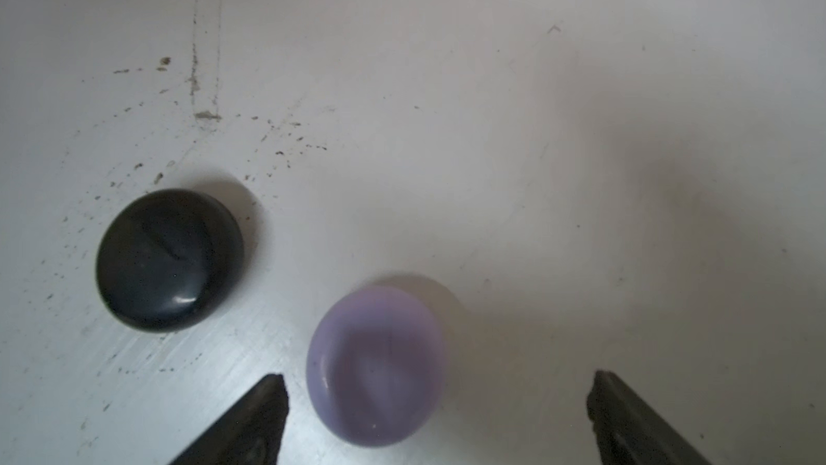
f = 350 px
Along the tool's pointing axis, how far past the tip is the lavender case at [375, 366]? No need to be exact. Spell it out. two centimetres
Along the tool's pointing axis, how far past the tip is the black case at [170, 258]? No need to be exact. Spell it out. four centimetres
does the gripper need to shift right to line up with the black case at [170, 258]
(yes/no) no
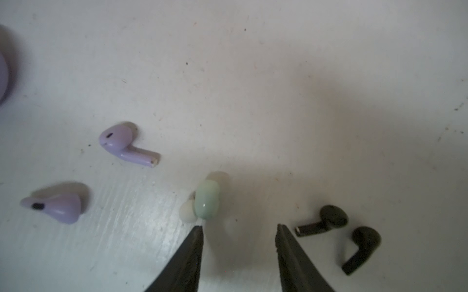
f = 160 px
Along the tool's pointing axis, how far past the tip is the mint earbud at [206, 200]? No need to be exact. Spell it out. one centimetre
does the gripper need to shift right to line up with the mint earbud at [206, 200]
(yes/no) no
